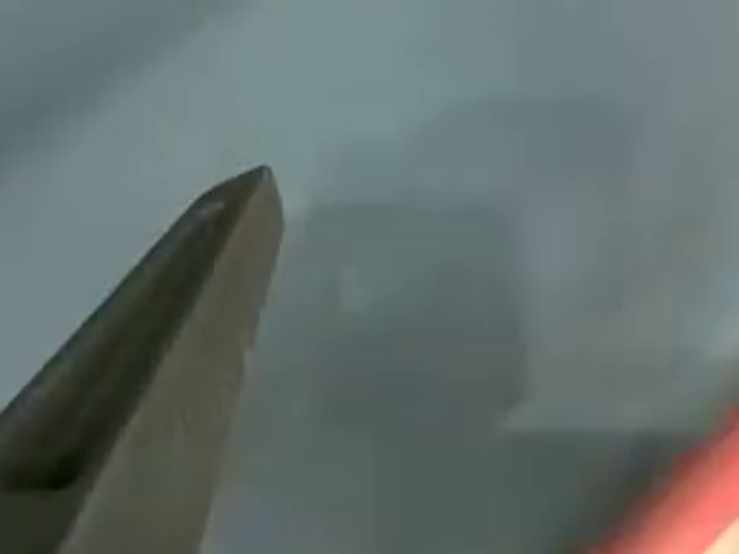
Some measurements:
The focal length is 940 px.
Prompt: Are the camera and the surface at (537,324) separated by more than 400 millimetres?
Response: Nope.

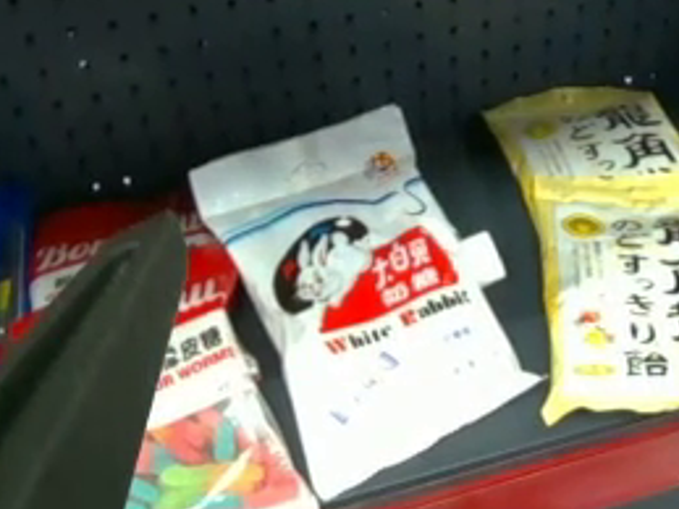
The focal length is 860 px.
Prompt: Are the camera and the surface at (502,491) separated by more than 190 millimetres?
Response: Yep.

